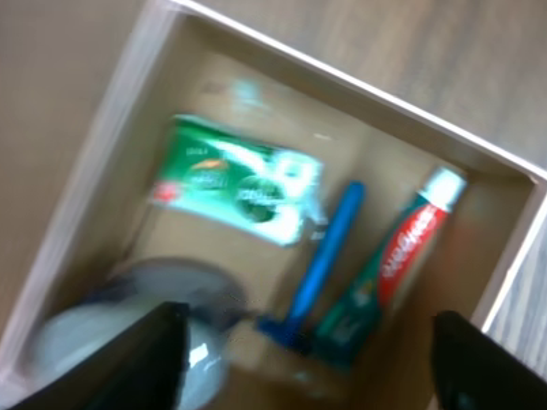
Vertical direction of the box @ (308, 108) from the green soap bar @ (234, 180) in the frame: up
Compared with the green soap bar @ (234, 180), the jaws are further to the right in the image.
